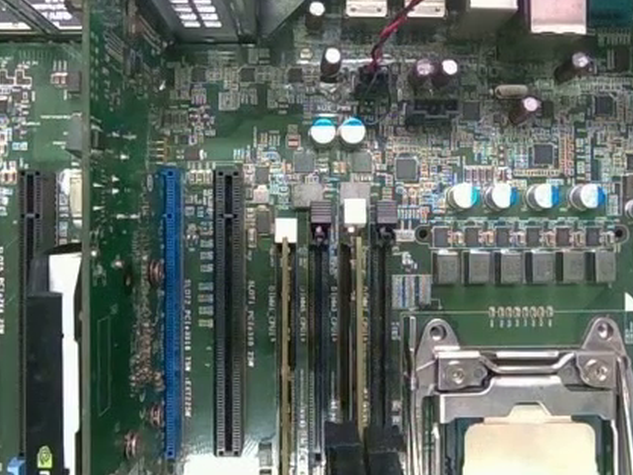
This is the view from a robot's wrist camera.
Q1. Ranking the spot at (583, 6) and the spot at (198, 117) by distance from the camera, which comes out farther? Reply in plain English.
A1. Of the spot at (583, 6) and the spot at (198, 117), the one with the larger depth is the spot at (198, 117).

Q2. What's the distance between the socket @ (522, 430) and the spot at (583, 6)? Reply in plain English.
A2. The estimated distance from the spot at (583, 6) to the socket @ (522, 430) is 130 millimetres.

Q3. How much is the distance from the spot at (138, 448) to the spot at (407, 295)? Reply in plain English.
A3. The distance from the spot at (138, 448) to the spot at (407, 295) is 93 millimetres.

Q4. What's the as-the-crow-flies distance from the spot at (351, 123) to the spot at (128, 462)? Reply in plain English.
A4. Straight-line distance, the spot at (351, 123) to the spot at (128, 462): 114 millimetres.

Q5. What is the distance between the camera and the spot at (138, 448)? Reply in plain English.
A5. The estimated depth of the spot at (138, 448) from the camera is 158 millimetres.

